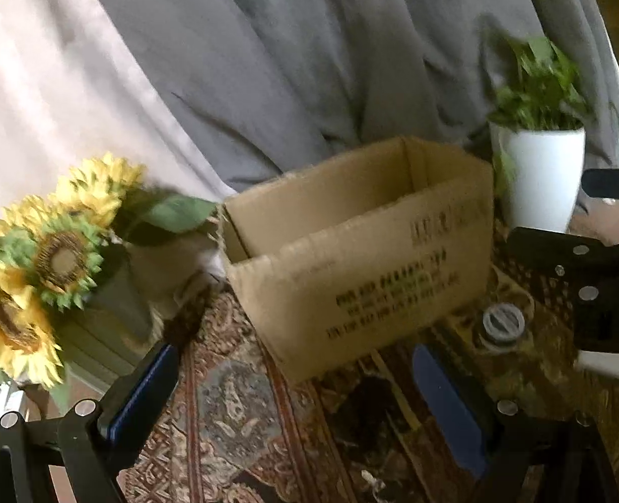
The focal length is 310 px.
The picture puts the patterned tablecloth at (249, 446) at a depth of 237 millimetres.
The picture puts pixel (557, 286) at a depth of 269 millimetres.
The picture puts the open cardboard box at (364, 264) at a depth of 227 millimetres.
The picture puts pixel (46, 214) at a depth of 172 millimetres.
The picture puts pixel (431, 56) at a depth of 370 millimetres.
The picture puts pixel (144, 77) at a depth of 324 millimetres.
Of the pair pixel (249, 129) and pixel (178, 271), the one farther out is pixel (178, 271).
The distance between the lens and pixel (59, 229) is 168 millimetres.
